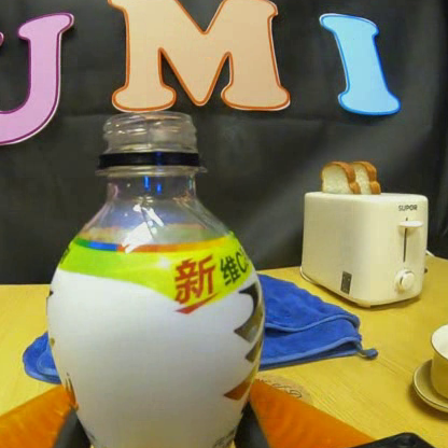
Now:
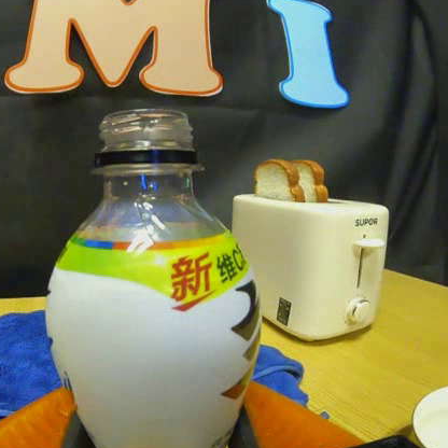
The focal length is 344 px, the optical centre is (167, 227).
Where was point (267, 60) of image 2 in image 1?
[326, 75]
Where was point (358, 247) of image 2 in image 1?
[402, 227]
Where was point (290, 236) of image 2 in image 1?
[347, 221]
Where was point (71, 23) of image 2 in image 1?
[160, 51]
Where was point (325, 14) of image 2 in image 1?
[372, 28]
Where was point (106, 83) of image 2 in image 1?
[194, 102]
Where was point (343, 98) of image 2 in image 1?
[394, 105]
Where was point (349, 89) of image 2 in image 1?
[400, 97]
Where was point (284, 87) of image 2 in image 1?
[343, 99]
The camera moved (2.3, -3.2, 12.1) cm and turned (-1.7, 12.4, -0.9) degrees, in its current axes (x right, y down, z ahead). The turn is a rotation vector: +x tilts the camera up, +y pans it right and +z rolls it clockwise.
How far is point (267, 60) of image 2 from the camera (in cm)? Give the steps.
Same point in image 1: (326, 75)
Lens distortion: too large to triangulate
Depth ~ 64.9 cm
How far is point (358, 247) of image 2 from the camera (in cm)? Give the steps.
Same point in image 1: (402, 227)
Lens distortion: too large to triangulate
Depth ~ 35.4 cm
